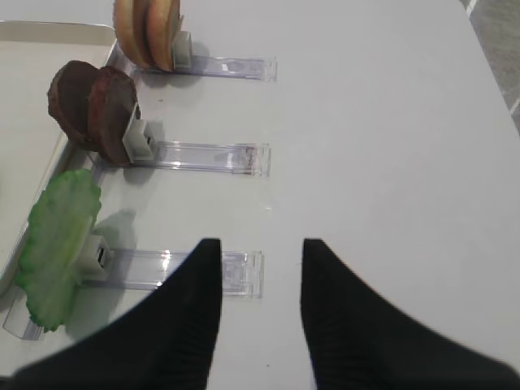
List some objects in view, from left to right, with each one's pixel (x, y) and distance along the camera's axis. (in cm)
white tray: [33, 147], 41.5 cm
brown toy meat patty: [68, 93], 35.6 cm
brown toy meat patty: [113, 98], 34.7 cm
clear plastic rail: [248, 159], 41.1 cm
clear plastic rail: [257, 69], 49.7 cm

